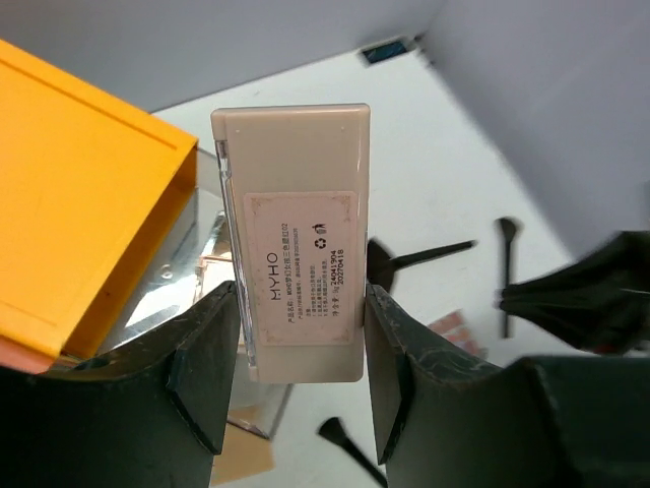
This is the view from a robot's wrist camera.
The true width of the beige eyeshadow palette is 44mm.
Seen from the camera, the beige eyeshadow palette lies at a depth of 118mm.
